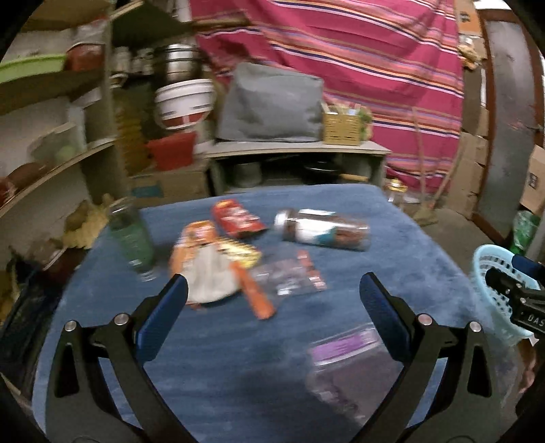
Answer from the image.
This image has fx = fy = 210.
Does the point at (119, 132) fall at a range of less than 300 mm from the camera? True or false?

false

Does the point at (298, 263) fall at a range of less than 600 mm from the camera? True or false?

true

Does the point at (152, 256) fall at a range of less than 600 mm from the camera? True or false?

true

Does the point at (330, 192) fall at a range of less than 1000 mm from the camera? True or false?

true

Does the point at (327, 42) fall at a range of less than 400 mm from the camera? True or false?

false

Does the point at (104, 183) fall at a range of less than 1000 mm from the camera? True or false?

true

